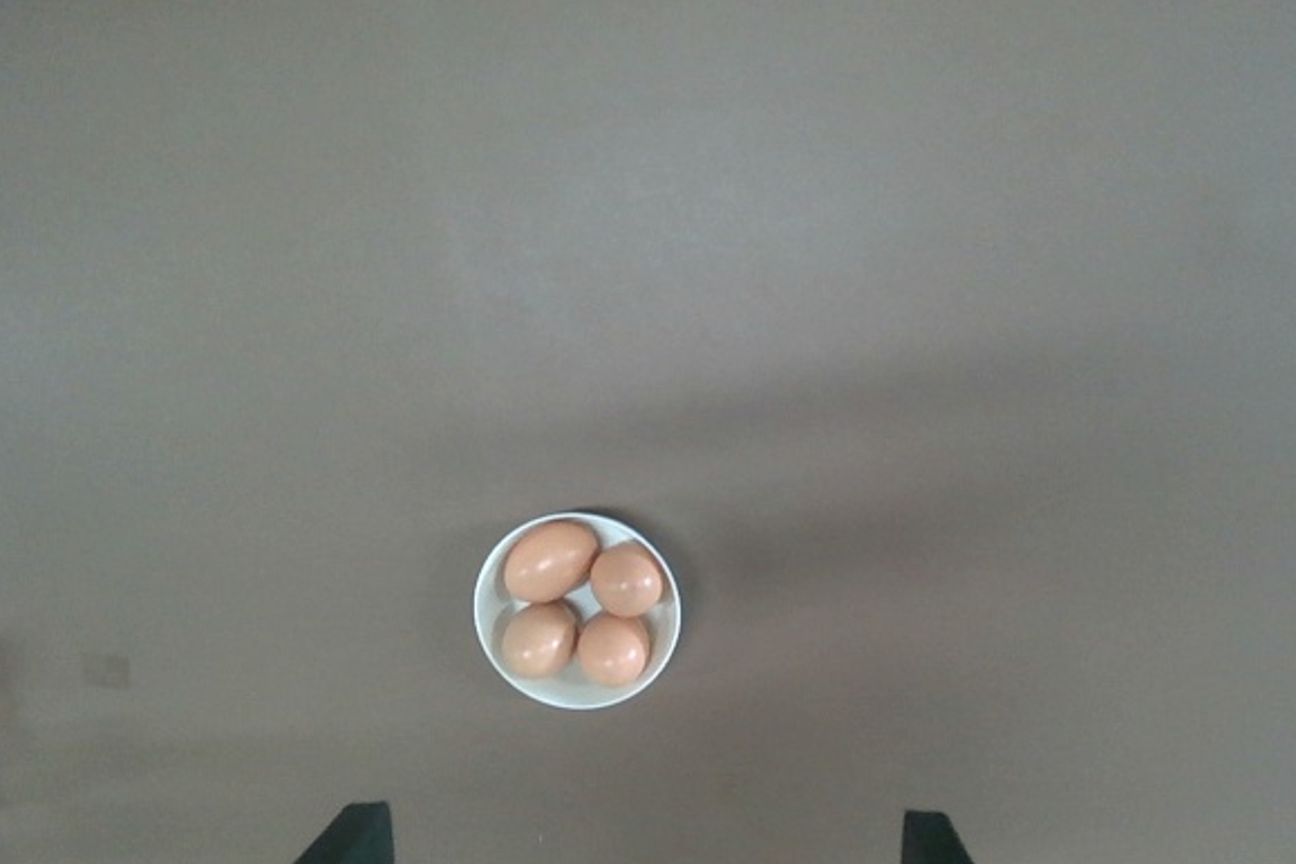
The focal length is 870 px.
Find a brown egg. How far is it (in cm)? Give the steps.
Position in the image: (551, 560)
Opposite edges: (506, 560), (592, 560)
Apparent size = 592 - 506 = 86 px
Actual size ~ 4.9 cm
Distance from the camera = focal length * actual size / apparent size = 870 * 4.9 / 86 = 49.6 cm
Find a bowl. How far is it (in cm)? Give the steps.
Position in the image: (565, 690)
Opposite edges: (475, 611), (679, 611)
Apparent size = 679 - 475 = 204 px
Actual size ~ 12.0 cm
Distance from the camera = focal length * actual size / apparent size = 870 * 12.0 / 204 = 51.2 cm
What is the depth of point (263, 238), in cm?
49.8
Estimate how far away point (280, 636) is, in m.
0.554
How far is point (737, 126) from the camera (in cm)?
48.3
